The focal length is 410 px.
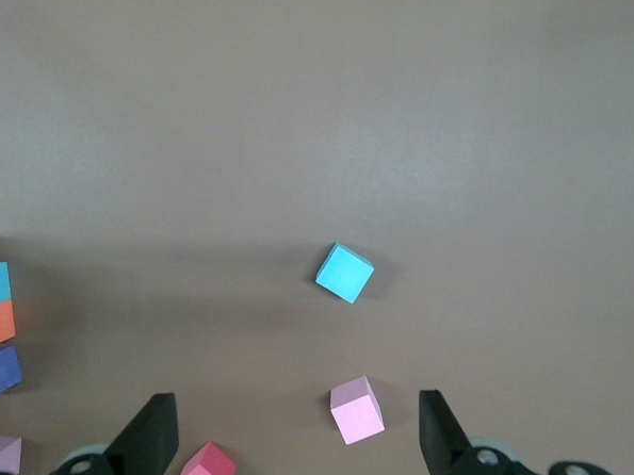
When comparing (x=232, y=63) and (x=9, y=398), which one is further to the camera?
(x=9, y=398)

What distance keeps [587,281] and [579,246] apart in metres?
0.06

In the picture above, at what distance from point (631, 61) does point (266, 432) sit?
0.78 m

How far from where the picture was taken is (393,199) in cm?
61.3

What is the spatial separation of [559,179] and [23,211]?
2.648 ft

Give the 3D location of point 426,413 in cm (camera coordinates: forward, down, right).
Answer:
(13.7, 6.0, 3.7)

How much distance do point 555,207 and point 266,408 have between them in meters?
0.54

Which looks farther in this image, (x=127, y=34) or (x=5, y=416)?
(x=5, y=416)

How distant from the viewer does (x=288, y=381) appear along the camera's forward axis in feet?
2.11

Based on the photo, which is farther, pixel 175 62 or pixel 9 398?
pixel 9 398

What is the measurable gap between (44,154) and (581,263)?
825 millimetres

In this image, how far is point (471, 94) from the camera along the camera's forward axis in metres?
0.60

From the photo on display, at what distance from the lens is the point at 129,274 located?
0.63 meters

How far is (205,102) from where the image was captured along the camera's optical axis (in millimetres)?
609

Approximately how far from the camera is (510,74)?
592 mm

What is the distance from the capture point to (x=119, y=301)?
0.64 meters

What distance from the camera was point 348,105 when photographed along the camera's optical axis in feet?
1.98

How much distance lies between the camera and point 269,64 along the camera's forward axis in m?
0.60

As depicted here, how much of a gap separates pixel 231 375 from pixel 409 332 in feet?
0.94

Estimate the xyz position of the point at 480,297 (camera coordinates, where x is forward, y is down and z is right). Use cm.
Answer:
(62.2, 9.2, 25.0)

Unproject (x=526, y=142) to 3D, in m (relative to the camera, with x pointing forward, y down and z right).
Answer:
(0.600, -0.140, 0.309)
